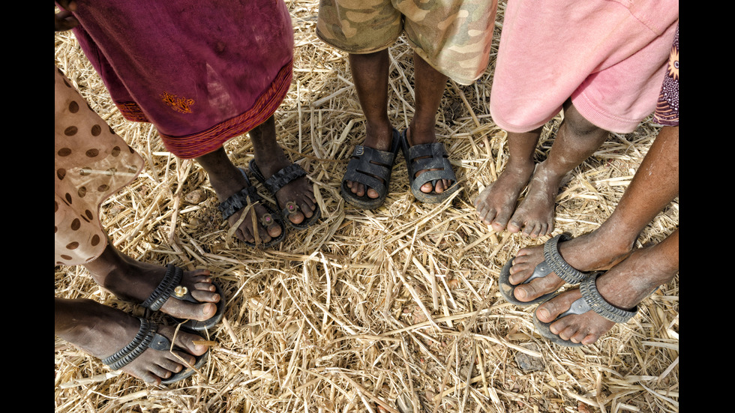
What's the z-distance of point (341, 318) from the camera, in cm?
81.2 cm.

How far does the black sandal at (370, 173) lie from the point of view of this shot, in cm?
89.5 cm.

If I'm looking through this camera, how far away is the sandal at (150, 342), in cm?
78.0 cm.

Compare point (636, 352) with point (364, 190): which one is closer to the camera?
Point (636, 352).

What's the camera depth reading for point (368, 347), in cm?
78.1 cm.

